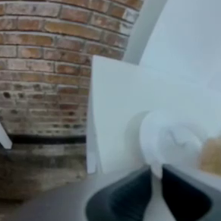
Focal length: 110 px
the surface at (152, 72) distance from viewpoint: 343 mm
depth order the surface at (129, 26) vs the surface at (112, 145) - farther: the surface at (129, 26)
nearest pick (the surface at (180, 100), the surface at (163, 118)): the surface at (163, 118)
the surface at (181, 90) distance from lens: 305 mm
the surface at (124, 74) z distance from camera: 279 mm
